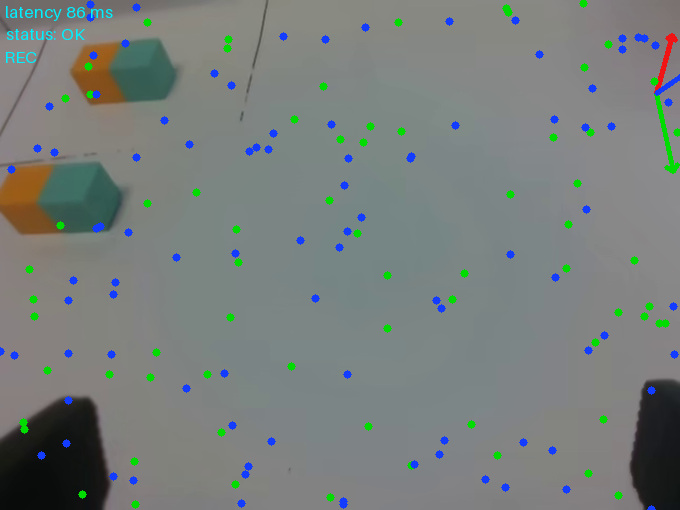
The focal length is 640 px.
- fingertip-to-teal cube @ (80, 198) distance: 41.0 cm
